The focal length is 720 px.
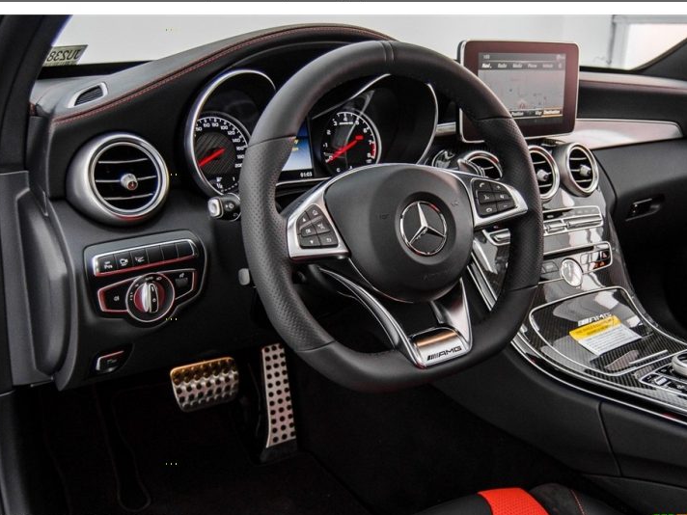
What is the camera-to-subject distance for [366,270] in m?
1.06

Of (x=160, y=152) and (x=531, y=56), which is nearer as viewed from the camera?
(x=160, y=152)

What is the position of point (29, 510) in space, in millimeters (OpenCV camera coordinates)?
(-575, 464, 1322)

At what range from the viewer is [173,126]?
125 cm

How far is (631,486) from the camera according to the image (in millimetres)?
1436

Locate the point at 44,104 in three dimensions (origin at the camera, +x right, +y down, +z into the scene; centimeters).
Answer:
(-50, -26, 122)

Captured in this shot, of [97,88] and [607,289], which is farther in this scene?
[607,289]

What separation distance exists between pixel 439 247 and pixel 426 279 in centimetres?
5

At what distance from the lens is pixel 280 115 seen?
1014 mm

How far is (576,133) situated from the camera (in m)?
1.95

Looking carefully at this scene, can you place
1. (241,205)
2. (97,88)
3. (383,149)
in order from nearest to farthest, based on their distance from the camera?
1. (241,205)
2. (97,88)
3. (383,149)

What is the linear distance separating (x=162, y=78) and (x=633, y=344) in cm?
116

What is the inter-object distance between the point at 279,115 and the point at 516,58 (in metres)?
0.86

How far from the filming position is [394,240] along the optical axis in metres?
1.05

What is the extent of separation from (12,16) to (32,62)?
0.07 m

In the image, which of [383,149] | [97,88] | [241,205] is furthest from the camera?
[383,149]

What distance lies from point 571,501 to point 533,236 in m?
0.59

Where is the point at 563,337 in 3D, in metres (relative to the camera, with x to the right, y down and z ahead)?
(0.49, 0.18, 1.58)

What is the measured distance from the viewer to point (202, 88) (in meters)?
1.25

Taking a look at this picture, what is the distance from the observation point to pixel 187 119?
1.25 m

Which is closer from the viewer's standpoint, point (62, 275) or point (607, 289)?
point (62, 275)

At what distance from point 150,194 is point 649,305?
1840 millimetres

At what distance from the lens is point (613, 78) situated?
213cm
